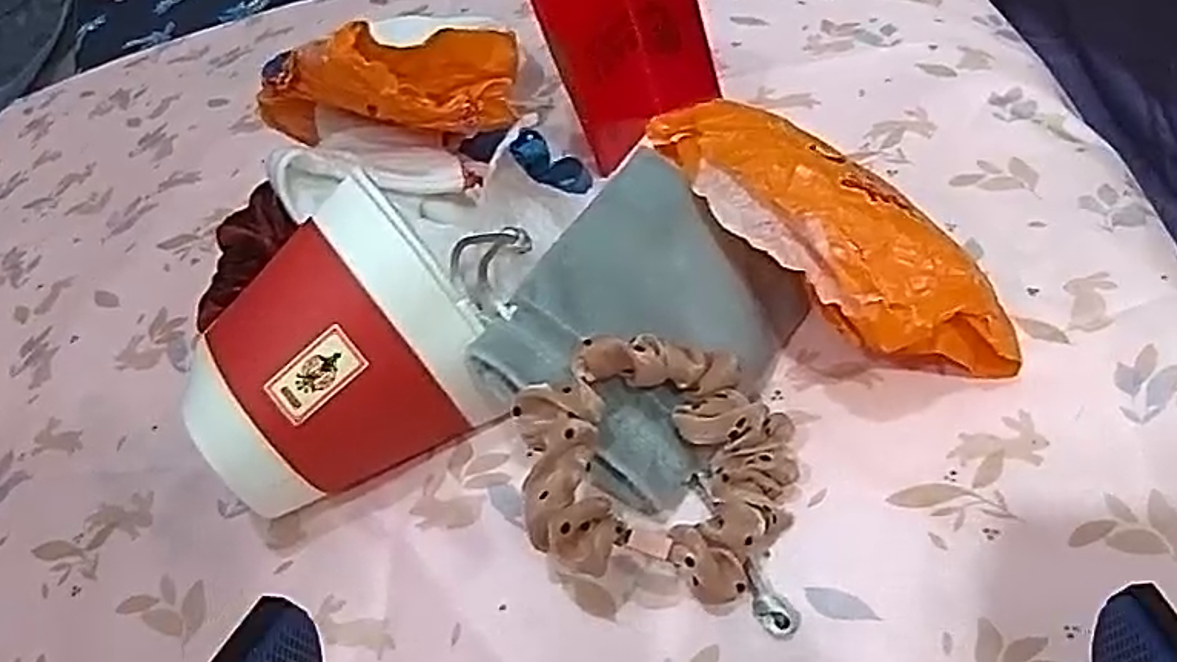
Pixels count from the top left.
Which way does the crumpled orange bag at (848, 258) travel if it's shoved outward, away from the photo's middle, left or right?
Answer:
right
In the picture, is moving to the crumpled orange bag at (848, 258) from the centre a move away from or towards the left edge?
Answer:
away from
